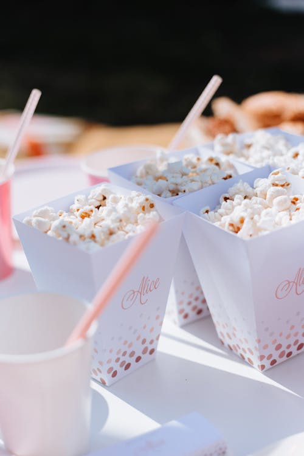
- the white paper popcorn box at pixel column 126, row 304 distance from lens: 63.2 cm
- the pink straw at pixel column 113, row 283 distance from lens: 52.8 cm
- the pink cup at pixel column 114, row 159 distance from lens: 86.6 cm
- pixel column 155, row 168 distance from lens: 72.5 cm
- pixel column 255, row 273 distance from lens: 60.9 cm
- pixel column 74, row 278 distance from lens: 60.7 cm
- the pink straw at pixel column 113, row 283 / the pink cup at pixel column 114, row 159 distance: 35.0 cm
